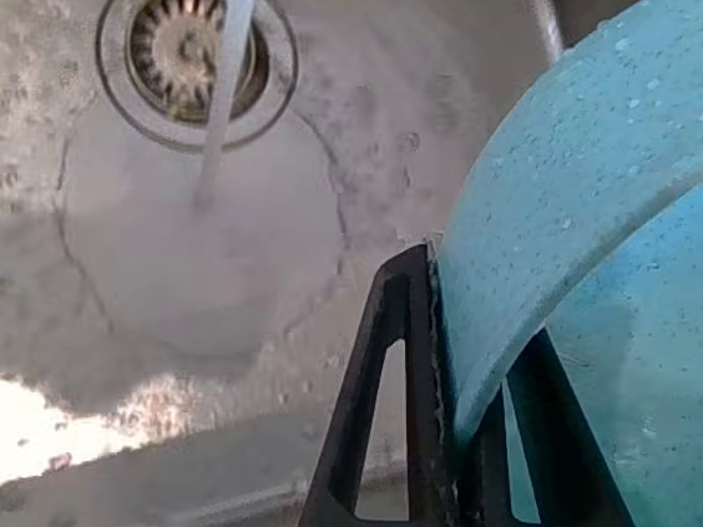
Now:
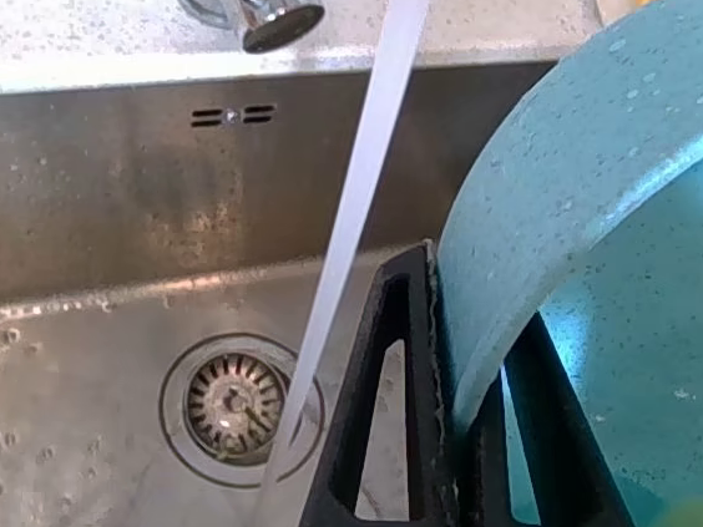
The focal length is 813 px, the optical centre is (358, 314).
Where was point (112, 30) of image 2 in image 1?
out of view
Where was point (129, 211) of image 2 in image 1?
out of view
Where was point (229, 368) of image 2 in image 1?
[185, 5]
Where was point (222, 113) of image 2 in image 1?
out of view
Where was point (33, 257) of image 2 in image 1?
out of view
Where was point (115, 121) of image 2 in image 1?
out of view
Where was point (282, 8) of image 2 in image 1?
out of view
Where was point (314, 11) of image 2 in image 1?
out of view
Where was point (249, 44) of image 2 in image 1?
out of view
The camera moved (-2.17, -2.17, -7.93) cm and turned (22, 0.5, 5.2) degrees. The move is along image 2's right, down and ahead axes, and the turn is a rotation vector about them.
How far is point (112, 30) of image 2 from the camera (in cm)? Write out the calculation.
Match in image 1: out of view, so can't triangulate
Estimated depth ≈ 44.7 cm
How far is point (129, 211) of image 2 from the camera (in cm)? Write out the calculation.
Match in image 1: out of view, so can't triangulate
Estimated depth ≈ 53.0 cm
